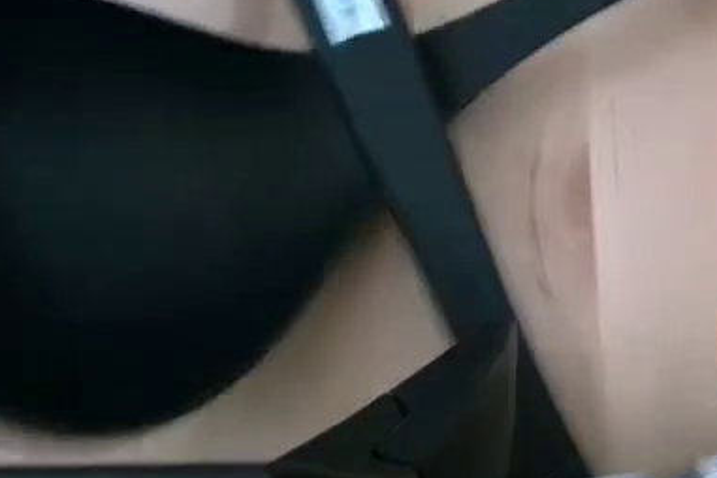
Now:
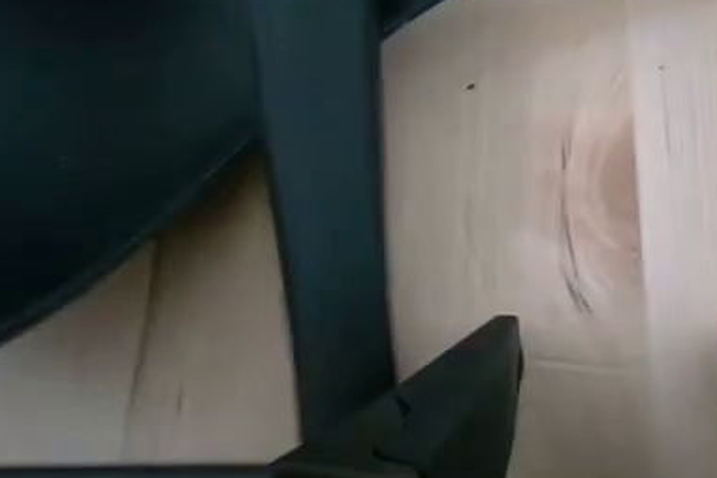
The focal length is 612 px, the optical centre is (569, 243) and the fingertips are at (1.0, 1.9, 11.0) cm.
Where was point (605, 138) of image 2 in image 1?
[565, 161]
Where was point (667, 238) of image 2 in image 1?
[615, 238]
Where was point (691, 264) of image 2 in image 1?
[634, 258]
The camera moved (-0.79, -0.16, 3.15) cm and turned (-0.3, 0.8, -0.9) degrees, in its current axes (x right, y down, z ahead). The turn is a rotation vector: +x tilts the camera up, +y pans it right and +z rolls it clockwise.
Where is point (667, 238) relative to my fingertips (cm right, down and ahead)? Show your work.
Match in image 1: (615, 238)
Lens distortion: small
With the camera's turn undone = (615, 238) rotated by (0.3, -0.8, 0.9) degrees = (607, 235)
Disparity in x = 607 - 667 = -60 px
Pixels from centre = 607 - 569 = 38 px
Depth = (focal length * move right - pixels from centre * move ahead) / disparity = (612 * (-0.79) - 38 * 3.15) / (-60) = (-483.48 - 119.7) / (-60) = -603.18 / (-60) = 10.1 cm
Right of the camera = (x - centre x) * depth / focal length = (667 - 569) * 10.1 / 612 = 1.6 cm
Down from the camera = (y - centre y) * depth / focal length = (238 - 243) * 10.1 / 612 = -0.1 cm
Offset = (right, down, depth) - fingertips = (1.6, -0.1, 10.1) - (1.0, 1.9, 11.0) = (0.6, -2.0, -0.9) cm
Is that point where the fingertips would close? no
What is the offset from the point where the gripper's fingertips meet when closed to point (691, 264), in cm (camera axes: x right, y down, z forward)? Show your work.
Match in image 1: (634, 258)
Lens distortion: small
With the camera's turn undone = (634, 258) rotated by (0.3, -0.8, 0.9) degrees = (625, 256)
Disparity in x = 625 - 691 = -66 px
Pixels from centre = 625 - 569 = 56 px
Depth = (focal length * move right - pixels from centre * move ahead) / disparity = (612 * (-0.79) - 56 * 3.15) / (-66) = (-483.48 - 176.4) / (-66) = -659.88 / (-66) = 10.0 cm
Right of the camera = (x - centre x) * depth / focal length = (691 - 569) * 10.0 / 612 = 2.0 cm
Down from the camera = (y - centre y) * depth / focal length = (264 - 243) * 10.0 / 612 = 0.3 cm
Offset = (right, down, depth) - fingertips = (2.0, 0.3, 10.0) - (1.0, 1.9, 11.0) = (1.0, -1.6, -1.0) cm
Is that point where the fingertips would close? maybe
